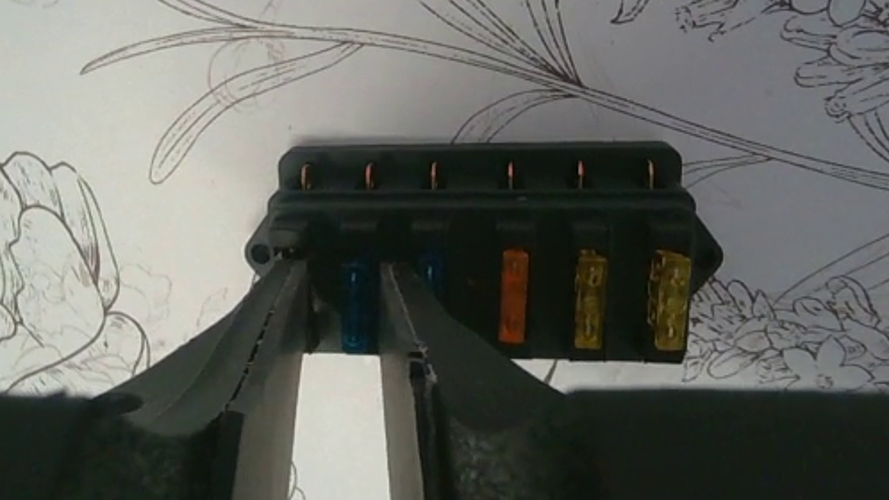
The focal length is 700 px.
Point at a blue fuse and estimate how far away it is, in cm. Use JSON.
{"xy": [359, 306], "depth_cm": 15.1}
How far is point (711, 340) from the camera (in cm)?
17.5
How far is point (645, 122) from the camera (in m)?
0.17
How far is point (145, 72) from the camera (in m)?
0.18
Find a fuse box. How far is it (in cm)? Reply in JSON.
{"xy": [481, 252], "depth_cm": 15.0}
